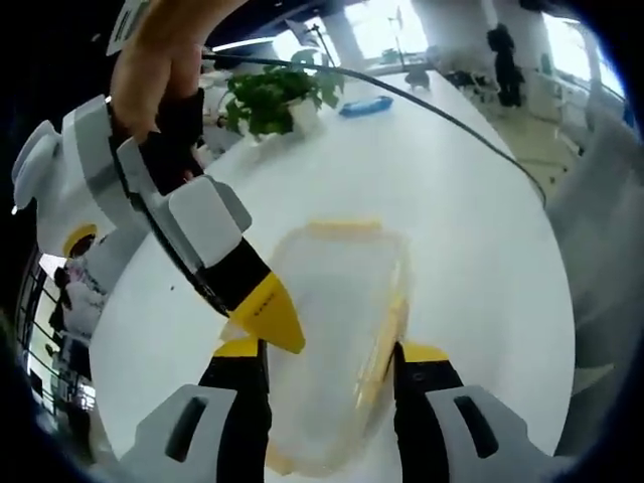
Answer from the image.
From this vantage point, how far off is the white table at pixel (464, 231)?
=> Around 20.2 centimeters
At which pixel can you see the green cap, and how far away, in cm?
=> Not visible
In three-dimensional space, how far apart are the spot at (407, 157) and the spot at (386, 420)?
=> Around 37.0 centimeters
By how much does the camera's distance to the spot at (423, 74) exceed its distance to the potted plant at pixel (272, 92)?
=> Around 18.1 centimeters
